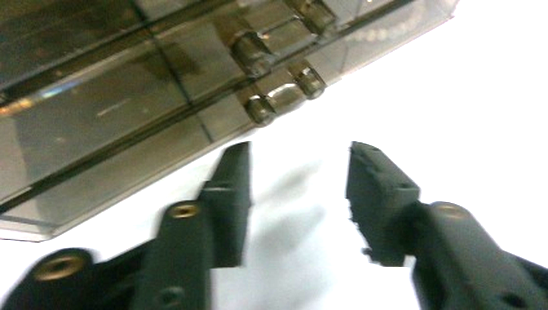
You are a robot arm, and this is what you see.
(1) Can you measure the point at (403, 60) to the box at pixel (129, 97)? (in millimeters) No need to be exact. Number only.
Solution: 131
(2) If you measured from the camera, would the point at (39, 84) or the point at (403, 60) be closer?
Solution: point at (39, 84)
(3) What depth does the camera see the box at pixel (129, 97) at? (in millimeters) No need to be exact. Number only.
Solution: 79
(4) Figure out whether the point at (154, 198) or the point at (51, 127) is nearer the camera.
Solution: point at (51, 127)
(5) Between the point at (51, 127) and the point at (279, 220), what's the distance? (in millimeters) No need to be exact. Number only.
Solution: 83
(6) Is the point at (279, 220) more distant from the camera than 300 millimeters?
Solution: no
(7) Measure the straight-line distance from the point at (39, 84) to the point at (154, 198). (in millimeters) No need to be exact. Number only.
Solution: 68
